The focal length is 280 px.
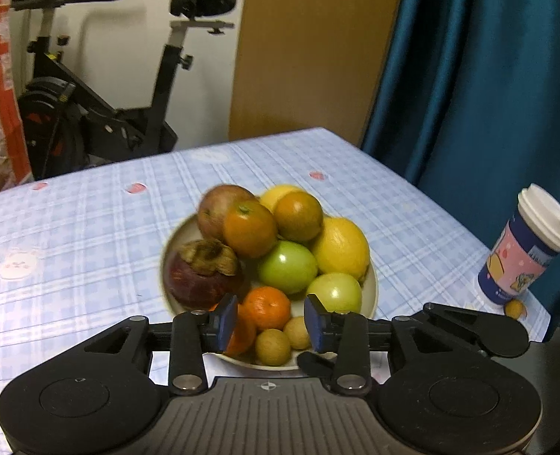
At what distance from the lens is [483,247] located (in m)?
0.363

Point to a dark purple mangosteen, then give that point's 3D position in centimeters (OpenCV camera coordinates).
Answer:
(203, 276), at (-5.2, 3.4, 18.5)

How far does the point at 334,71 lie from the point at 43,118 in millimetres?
1062

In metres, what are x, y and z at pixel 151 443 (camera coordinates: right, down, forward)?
(-0.024, 0.042, 0.037)

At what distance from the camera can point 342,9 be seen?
422 millimetres

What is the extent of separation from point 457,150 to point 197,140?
1089 mm

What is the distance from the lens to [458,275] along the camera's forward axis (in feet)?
1.005

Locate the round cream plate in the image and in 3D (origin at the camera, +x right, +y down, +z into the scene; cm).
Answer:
(371, 280), at (8.5, 4.8, 24.6)

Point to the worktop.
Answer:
[88,236]

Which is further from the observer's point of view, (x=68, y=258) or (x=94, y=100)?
(x=94, y=100)

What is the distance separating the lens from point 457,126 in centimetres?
40.2

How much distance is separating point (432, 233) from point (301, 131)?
1.125ft

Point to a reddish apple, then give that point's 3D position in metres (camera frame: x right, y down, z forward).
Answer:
(218, 210), at (-0.053, -0.015, 0.237)

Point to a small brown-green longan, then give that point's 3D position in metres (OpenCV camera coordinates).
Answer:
(273, 347), at (-0.004, 0.080, 0.176)

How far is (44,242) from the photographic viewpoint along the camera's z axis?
0.235 meters

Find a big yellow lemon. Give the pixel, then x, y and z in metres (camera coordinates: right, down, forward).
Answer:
(342,248), at (0.053, 0.018, 0.232)

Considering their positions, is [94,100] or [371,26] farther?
[94,100]

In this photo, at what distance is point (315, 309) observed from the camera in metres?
0.122

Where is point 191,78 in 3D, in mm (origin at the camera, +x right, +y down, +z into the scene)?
(-368, -634, 1022)

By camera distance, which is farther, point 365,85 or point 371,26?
point 365,85

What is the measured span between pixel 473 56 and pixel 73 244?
625 mm

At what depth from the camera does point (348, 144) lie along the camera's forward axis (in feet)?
1.809

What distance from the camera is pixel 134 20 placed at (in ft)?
2.626
